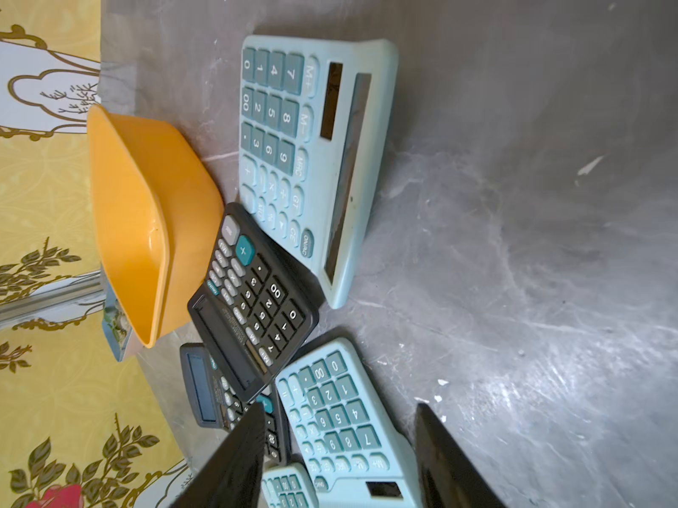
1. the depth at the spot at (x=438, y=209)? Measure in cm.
The camera is 16.0 cm from the spot at (x=438, y=209).
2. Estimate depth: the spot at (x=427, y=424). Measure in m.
It's roughly 0.084 m from the lens.
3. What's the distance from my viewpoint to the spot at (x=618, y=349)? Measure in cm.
Its depth is about 12.6 cm.
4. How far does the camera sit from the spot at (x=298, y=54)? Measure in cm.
Somewhere near 16.4 cm.
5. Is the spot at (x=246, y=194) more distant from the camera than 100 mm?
yes
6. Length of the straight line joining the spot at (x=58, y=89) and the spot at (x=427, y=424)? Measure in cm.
Somewhere around 61.3 cm.
